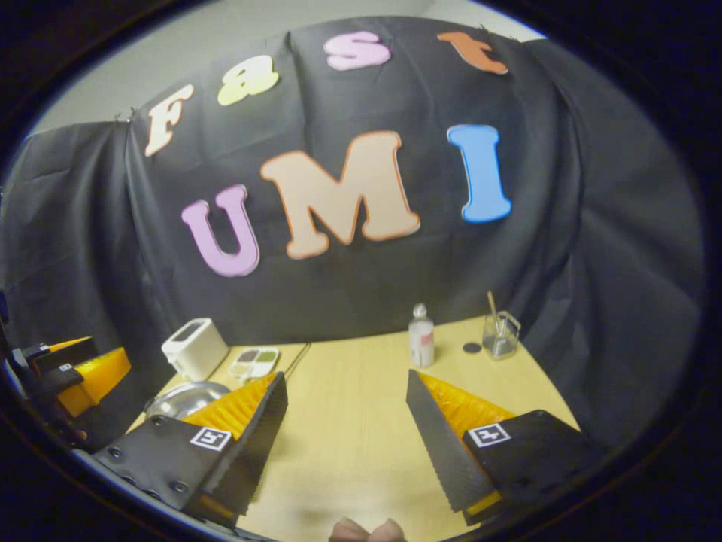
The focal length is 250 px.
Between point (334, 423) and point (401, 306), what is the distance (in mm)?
435

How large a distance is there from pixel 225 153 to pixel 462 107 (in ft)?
2.380

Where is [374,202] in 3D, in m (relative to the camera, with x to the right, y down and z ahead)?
(0.037, -0.207, 0.620)

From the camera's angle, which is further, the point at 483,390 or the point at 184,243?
the point at 184,243

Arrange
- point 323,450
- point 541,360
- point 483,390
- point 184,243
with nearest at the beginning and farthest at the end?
1. point 323,450
2. point 483,390
3. point 184,243
4. point 541,360

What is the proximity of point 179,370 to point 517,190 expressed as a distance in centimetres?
122.8

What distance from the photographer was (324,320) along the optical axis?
760 mm

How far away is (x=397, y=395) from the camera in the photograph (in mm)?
519

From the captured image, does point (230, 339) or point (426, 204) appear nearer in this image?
point (426, 204)

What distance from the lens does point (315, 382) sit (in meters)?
0.608

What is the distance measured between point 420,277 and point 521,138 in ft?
2.064

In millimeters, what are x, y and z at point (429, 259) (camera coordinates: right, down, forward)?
(196, -38, 679)

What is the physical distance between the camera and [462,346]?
64.6cm

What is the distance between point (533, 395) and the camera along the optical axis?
38.6 cm

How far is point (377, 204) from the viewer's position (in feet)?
2.042

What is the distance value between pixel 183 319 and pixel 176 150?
74.7cm

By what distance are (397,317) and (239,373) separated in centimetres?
54.6

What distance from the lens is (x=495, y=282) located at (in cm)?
70.6

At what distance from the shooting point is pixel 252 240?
66.6 centimetres

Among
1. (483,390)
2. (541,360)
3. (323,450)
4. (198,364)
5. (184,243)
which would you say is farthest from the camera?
(541,360)

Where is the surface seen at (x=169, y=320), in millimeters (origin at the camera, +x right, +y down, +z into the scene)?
(-808, 234, 772)

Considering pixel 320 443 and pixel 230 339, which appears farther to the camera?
pixel 230 339

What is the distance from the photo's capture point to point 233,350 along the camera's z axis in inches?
30.65
